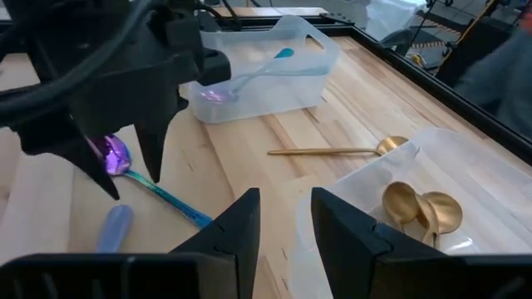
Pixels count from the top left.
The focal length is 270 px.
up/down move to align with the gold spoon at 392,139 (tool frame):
1.9 inches down
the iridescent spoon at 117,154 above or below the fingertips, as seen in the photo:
above
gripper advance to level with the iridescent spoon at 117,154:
5.6 inches
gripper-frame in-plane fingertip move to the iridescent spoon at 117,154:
5.9 inches to the left, 1.5 inches down
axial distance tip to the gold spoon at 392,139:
8.8 inches
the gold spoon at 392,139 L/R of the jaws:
right
